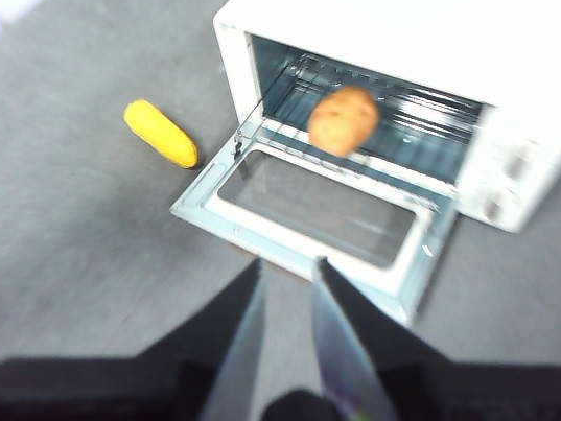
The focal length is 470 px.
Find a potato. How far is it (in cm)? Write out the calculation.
Pixel: (343, 120)
Edge pixels: (316, 147), (369, 94)
Size in pixels = sqrt((369 - 316)**2 + (147 - 94)**2) = 75 px
Physical size ~ 7.9 cm
Distance from the camera = focal length * physical size / size in pixels = 470 * 7.9 / 75 = 49.5 cm
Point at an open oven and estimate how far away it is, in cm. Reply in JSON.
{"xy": [422, 22], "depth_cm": 45.4}
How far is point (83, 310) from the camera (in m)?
0.522
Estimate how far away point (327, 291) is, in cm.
10.6
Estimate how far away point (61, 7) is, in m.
0.843
